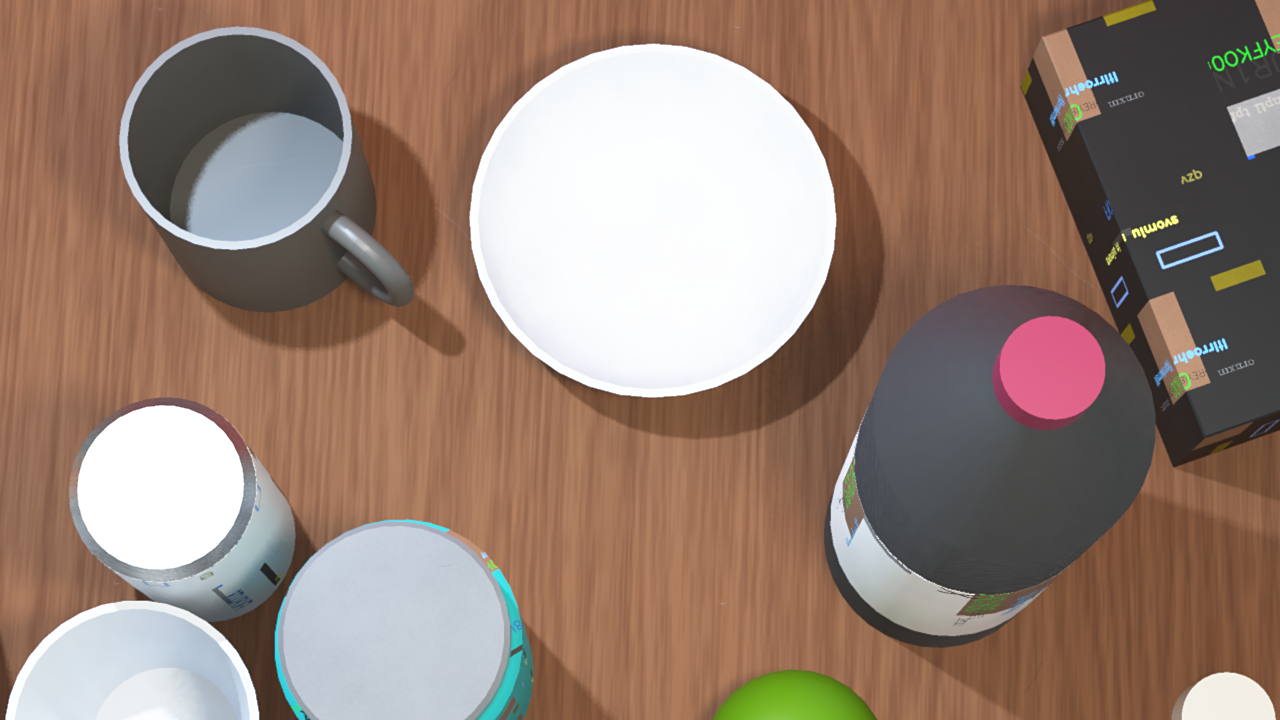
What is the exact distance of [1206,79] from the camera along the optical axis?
3.456 feet

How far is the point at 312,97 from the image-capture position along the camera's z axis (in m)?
1.074

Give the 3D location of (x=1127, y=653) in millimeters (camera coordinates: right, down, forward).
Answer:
(191, 115, 1068)

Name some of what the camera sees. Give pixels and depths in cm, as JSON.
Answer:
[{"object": "mug", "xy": [255, 172], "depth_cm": 110.6}, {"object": "bottle", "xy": [986, 463], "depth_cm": 81.1}]

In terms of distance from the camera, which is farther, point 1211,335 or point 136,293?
point 136,293

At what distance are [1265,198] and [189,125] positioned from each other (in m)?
0.421

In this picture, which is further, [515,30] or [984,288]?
[515,30]

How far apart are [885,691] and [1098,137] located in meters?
0.230

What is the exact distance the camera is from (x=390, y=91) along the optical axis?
1.118 m

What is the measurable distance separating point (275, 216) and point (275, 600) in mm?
155

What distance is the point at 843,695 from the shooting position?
101.0 centimetres

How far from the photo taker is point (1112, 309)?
3.586 ft

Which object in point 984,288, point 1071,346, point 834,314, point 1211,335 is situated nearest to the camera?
point 1071,346

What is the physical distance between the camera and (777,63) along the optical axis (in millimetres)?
1121

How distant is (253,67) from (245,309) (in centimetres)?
10.2

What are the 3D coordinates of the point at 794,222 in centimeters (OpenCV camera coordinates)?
(6.1, -5.5, 108.5)

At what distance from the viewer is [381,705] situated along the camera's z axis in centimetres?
93.2

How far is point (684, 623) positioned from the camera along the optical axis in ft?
3.512
